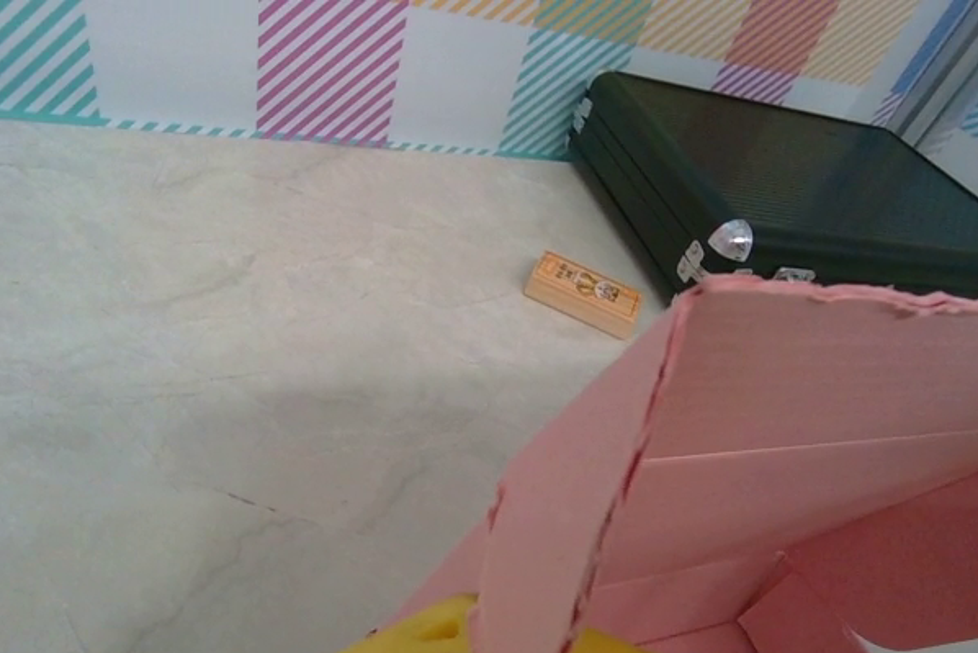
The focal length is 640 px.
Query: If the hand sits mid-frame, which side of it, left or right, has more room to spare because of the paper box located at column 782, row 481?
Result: left
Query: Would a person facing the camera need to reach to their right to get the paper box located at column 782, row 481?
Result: no
